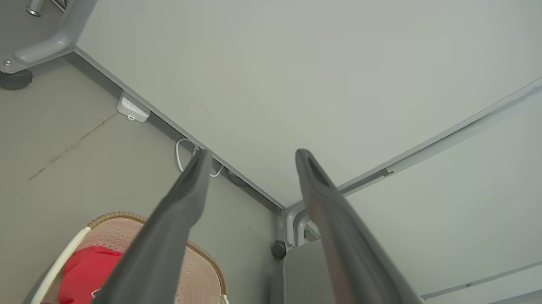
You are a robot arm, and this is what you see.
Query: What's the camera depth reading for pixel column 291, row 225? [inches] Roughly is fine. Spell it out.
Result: thirty-seven inches
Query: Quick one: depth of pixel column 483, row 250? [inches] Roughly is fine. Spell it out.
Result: forty-five inches
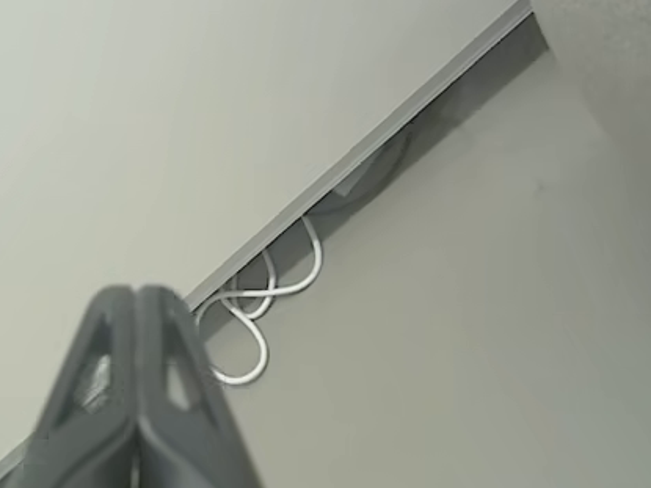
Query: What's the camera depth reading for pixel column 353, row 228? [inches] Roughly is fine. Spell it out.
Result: thirty-four inches
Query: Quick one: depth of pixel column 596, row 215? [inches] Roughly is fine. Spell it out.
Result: twenty-seven inches
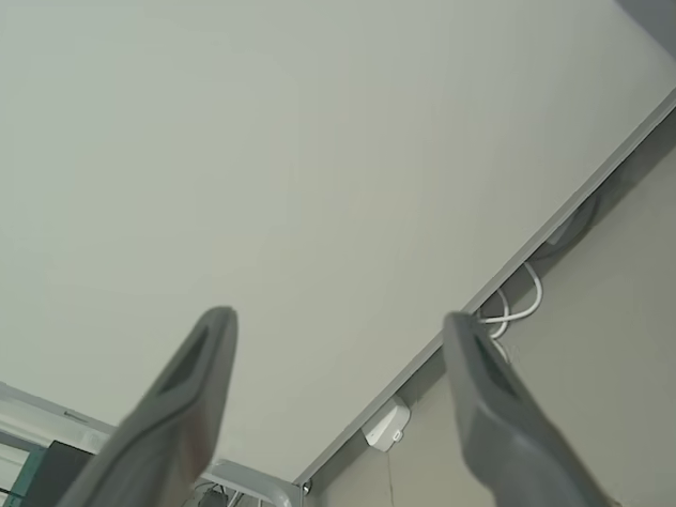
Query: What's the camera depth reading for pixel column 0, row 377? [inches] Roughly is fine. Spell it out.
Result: thirty-two inches
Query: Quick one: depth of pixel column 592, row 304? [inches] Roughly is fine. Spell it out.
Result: twenty-seven inches
